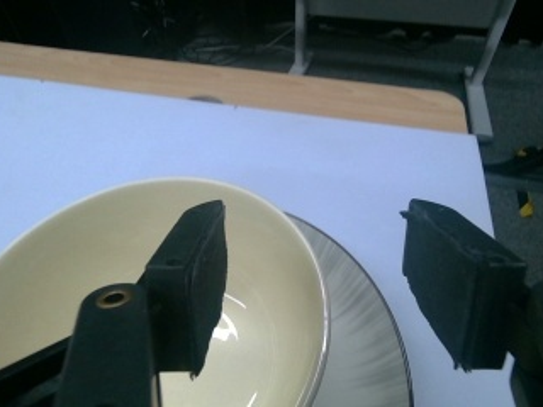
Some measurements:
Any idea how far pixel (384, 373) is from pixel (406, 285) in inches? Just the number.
2.5
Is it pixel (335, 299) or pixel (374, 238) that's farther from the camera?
pixel (374, 238)
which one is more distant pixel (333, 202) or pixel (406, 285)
pixel (333, 202)
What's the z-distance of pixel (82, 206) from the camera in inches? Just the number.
5.8
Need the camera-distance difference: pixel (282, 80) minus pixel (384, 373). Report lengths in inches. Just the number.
9.1
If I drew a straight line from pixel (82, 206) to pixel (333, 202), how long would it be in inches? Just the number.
5.9
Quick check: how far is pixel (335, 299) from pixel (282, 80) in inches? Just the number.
10.6
